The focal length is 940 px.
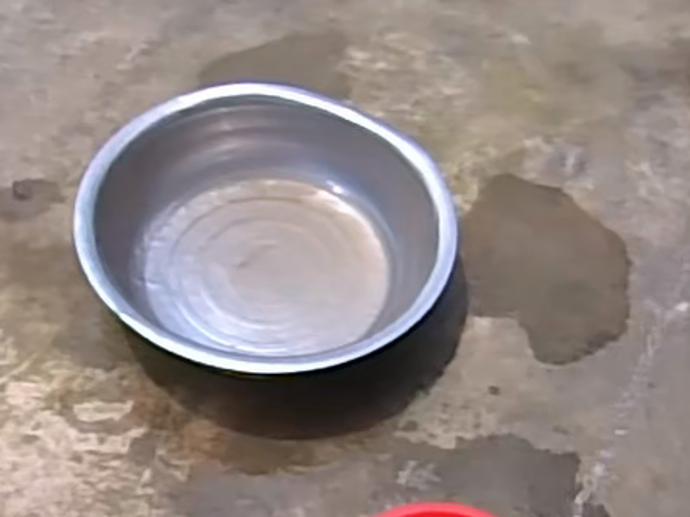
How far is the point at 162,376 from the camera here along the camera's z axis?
62.55 inches

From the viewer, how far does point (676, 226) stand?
184.0cm

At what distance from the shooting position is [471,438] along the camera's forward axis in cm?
155.2

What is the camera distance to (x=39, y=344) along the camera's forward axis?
5.240 ft

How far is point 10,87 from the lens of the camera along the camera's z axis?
1941 millimetres

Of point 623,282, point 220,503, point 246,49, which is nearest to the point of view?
point 220,503

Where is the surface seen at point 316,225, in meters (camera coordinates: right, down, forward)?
(-0.053, -0.063, 1.780)

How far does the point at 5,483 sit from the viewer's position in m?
1.45

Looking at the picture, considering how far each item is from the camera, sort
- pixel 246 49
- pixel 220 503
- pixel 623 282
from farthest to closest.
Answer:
pixel 246 49 → pixel 623 282 → pixel 220 503

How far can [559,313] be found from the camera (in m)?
1.72

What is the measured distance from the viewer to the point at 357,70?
2042 mm

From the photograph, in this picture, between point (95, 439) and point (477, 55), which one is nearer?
point (95, 439)

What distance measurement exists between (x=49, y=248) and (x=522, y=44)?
1.15m

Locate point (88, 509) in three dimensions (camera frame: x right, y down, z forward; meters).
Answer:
(-0.394, 0.386, 1.435)

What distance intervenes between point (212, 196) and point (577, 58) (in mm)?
910

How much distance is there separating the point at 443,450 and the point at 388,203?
0.45 metres

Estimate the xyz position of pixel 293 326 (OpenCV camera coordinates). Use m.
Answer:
(-0.091, 0.120, 1.660)

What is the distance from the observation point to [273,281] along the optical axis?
1.72m

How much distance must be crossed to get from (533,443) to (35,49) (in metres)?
1.32

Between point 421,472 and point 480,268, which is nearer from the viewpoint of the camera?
point 421,472

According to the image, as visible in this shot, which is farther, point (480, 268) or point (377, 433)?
point (480, 268)

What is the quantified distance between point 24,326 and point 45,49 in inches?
27.82

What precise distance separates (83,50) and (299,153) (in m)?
0.64
